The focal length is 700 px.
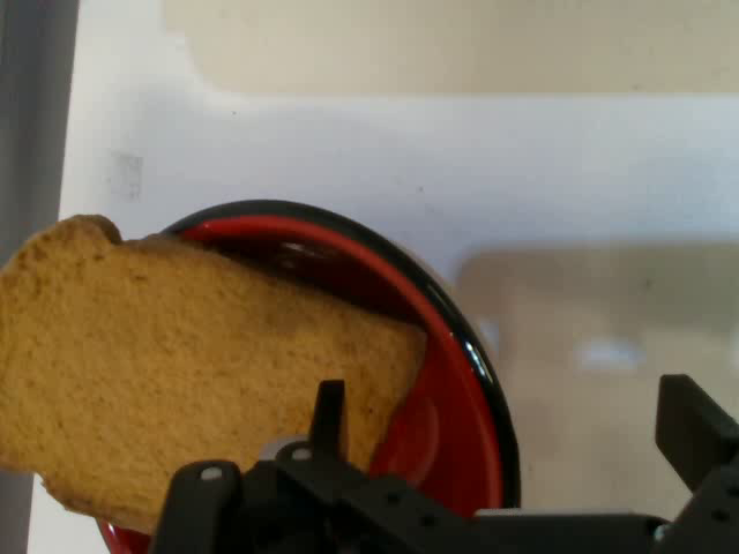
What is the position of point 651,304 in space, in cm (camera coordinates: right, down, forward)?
(8.7, 0.9, 21.7)

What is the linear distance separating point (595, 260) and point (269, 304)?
0.341ft

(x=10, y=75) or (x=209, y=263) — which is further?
(x=10, y=75)

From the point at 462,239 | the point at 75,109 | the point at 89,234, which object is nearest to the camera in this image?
the point at 89,234

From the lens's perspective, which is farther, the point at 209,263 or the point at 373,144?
the point at 373,144

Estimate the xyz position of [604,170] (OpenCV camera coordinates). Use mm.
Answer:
(73, -33, 220)

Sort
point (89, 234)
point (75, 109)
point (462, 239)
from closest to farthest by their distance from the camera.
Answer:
1. point (89, 234)
2. point (462, 239)
3. point (75, 109)

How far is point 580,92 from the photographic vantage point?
0.22m

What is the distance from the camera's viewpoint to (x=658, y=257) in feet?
0.71

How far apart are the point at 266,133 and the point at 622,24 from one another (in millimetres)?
133

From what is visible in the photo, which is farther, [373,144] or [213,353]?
[373,144]

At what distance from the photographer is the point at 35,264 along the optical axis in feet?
0.68

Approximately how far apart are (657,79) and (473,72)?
0.190 feet

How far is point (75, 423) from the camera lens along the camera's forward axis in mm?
216

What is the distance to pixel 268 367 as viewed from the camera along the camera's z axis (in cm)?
21.5

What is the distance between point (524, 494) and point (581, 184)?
105 millimetres

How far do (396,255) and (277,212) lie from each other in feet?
0.13

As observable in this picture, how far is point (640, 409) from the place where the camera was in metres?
0.22

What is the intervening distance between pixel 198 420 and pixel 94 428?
32 millimetres

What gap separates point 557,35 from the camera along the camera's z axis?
22.4cm

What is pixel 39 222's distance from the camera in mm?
328

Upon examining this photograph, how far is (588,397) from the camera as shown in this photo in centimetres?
22.7

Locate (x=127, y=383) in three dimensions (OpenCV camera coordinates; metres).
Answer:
(-0.074, 0.033, 0.215)
